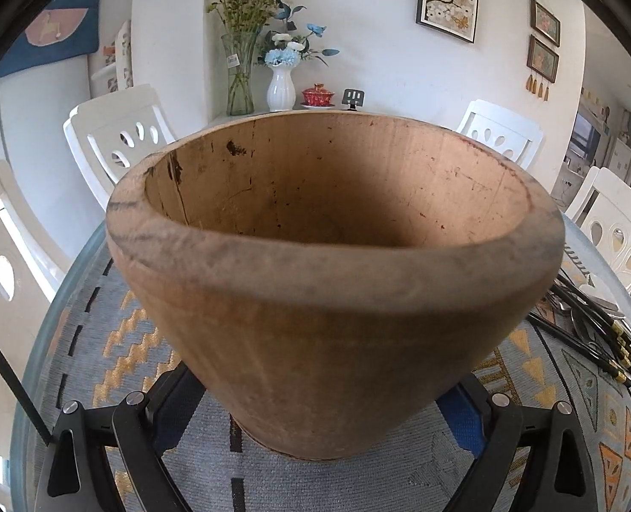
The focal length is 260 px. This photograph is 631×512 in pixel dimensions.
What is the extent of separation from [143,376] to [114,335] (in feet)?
0.141

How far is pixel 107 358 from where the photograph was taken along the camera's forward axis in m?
0.119

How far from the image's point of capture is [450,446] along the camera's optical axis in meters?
0.098

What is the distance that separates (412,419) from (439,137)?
0.131 metres

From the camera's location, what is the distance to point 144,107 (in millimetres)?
474

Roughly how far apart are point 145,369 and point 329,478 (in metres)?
0.118

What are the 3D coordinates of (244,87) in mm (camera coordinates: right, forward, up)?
(-230, 713, 558)

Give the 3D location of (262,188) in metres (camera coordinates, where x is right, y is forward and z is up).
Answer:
(-0.019, 0.088, 0.024)

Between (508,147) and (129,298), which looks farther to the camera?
(508,147)

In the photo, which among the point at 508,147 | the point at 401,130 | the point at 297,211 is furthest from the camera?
the point at 508,147

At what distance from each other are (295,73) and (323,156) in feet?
2.853

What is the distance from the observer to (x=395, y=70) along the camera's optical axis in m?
0.777

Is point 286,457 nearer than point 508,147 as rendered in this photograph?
Yes

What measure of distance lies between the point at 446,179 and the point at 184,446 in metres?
0.159

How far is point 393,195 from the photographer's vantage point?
0.089 m

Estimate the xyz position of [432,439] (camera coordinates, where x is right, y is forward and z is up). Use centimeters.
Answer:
(6.2, 10.2, -9.5)

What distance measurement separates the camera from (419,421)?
0.364ft

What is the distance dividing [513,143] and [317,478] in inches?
35.21

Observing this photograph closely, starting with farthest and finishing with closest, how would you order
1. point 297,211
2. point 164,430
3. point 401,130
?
point 297,211 → point 401,130 → point 164,430

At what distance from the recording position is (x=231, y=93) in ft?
2.325

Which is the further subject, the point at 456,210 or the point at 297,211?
the point at 297,211

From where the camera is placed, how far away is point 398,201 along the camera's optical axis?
88 mm

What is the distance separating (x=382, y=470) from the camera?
0.091 meters
